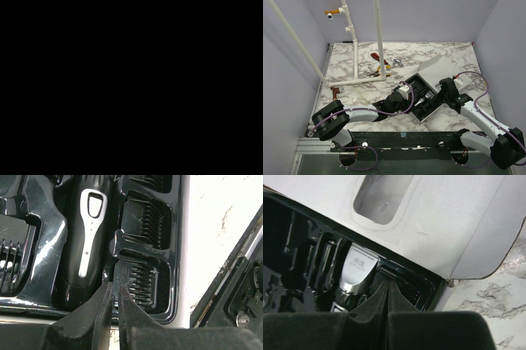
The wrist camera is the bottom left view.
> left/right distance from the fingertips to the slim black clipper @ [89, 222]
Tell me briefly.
Just about 2.2 centimeters left.
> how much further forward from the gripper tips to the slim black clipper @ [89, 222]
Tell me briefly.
The slim black clipper @ [89, 222]: 6.2 centimeters.
